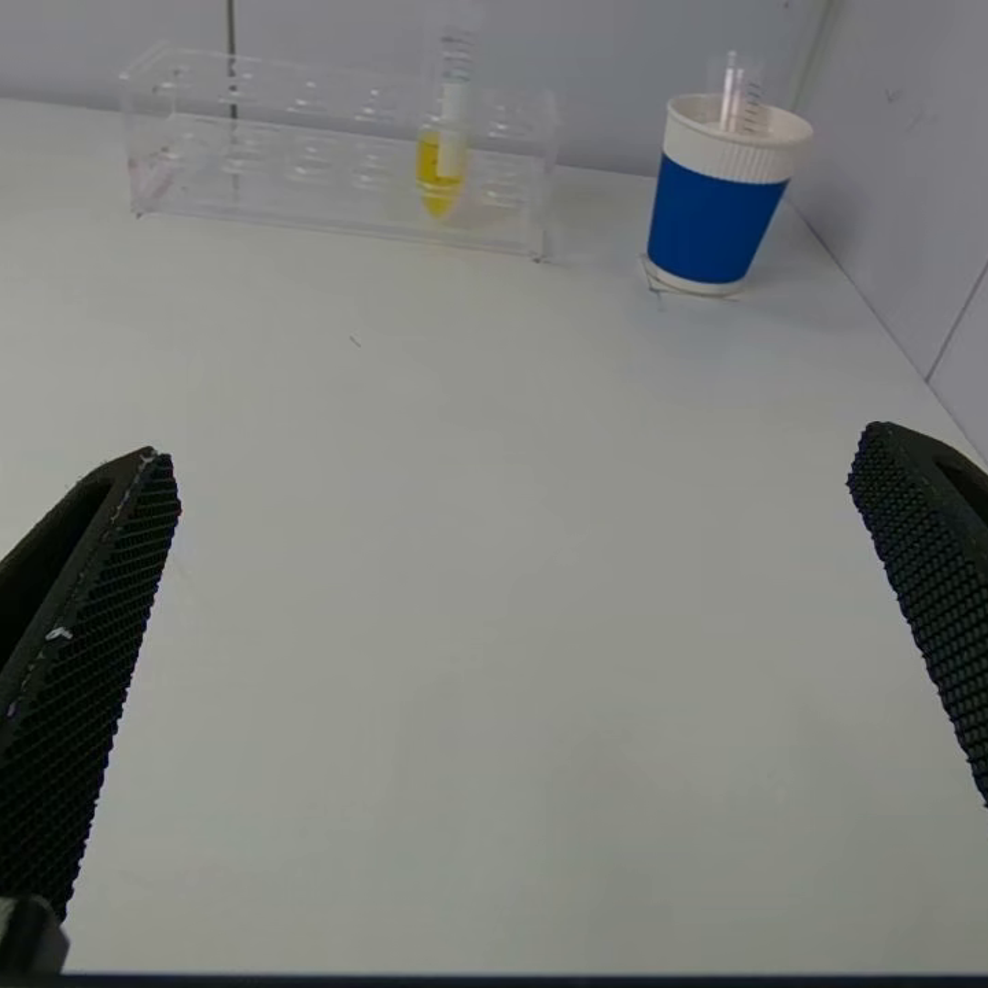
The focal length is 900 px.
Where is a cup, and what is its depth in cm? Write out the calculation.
Pixel: (727, 169)
Opposite edges: (700, 294), (737, 132)
Size in pixels = √((737 − 700)² + (294 − 132)²) = 166 px
True size ≈ 8.9 cm
Distance = focal length × true size / size in pixels = 900 × 8.9 / 166 = 48.3 cm
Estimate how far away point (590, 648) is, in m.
0.289
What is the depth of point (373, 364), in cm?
41.0
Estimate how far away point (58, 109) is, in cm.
62.6
